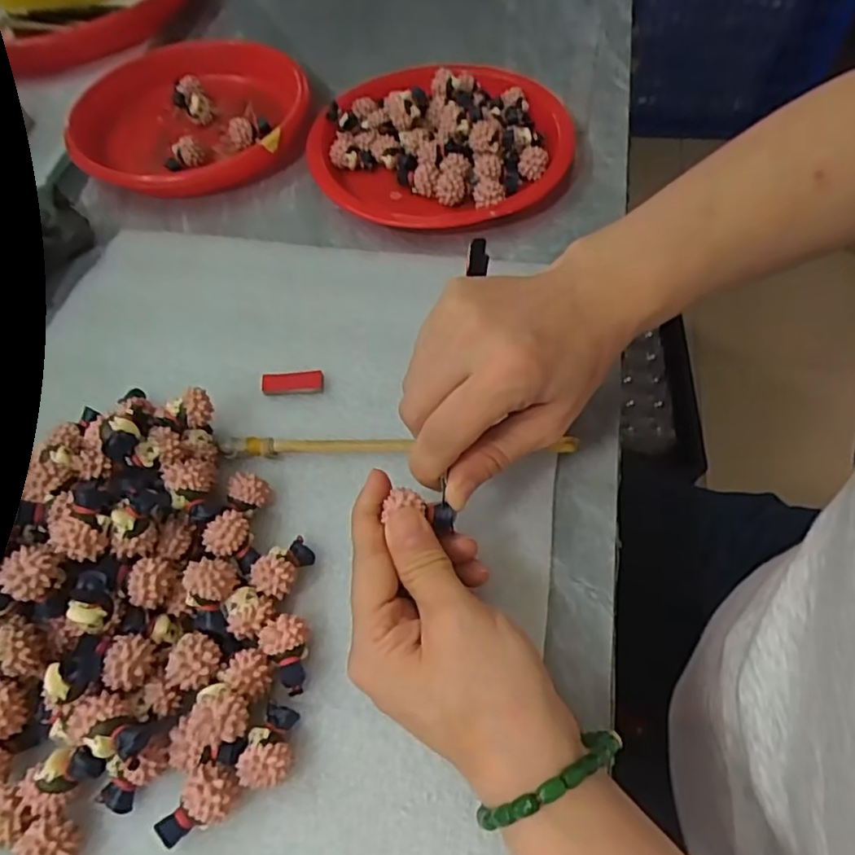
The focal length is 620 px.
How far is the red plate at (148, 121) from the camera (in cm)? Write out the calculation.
Edge pixels: (68, 118), (308, 118)
Actual size ~ 18.3 cm
Apparent size = 308 - 68 = 240 px
Depth = focal length * actual size / apparent size = 620 * 18.3 / 240 = 47.3 cm
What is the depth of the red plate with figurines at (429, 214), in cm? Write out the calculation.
Edge pixels: (306, 146), (576, 146)
Actual size ~ 18.8 cm
Apparent size = 576 - 306 = 270 px
Depth = focal length * actual size / apparent size = 620 * 18.8 / 270 = 43.2 cm
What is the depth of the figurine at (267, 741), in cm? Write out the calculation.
Edge pixels: (285, 706), (252, 789)
Actual size ~ 3.5 cm
Apparent size = sqrt((285 - 252)**2 + (789 - 706)**2) = 89 px
Depth = focal length * actual size / apparent size = 620 * 3.5 / 89 = 24.4 cm
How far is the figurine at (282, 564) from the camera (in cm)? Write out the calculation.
Edge pixels: (302, 537), (257, 592)
Actual size ~ 3.2 cm
Apparent size = sqrt((302 - 257)**2 + (592 - 537)**2) = 71 px
Depth = focal length * actual size / apparent size = 620 * 3.2 / 71 = 27.9 cm
